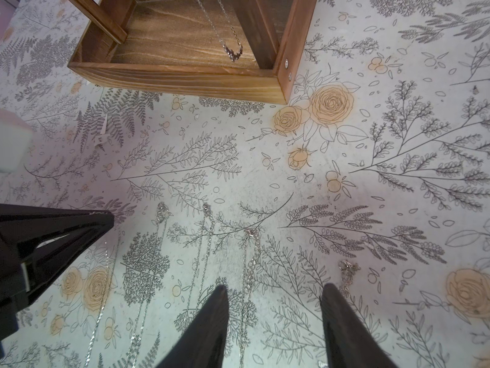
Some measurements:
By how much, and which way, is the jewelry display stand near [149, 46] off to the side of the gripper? For the jewelry display stand near [149, 46]: 16.8 cm left.
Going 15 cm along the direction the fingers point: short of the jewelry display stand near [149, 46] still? yes
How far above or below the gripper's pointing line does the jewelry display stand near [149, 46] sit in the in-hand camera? Nudge it 11.6 cm up.
